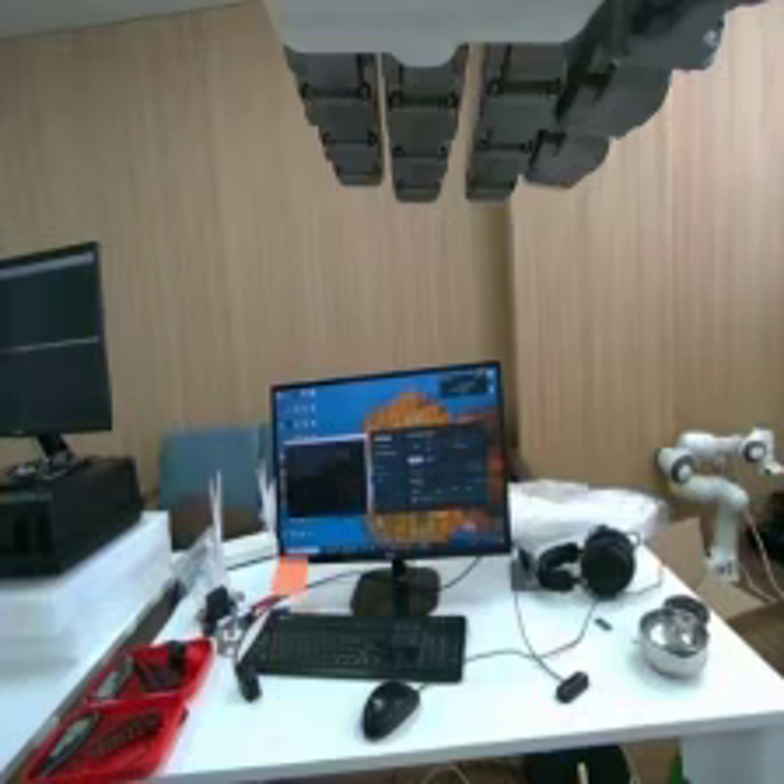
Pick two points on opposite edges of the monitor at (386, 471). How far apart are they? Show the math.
True size ≈ 53.2 cm
Endpoints: (279, 477), (506, 465)
Size in pixels = √((506 - 279)² + (477 - 465)²) = 227 px
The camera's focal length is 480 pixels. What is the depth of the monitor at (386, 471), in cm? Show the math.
Distance = focal length × true size / size in pixels = 480 × 53.2 / 227 = 112.5 cm
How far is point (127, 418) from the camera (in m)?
2.876
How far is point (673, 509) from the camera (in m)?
2.565
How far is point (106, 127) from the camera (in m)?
2.747
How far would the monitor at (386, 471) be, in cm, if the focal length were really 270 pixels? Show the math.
Distance = focal length × true size / size in pixels = 270 × 53.2 / 227 = 63.3 cm
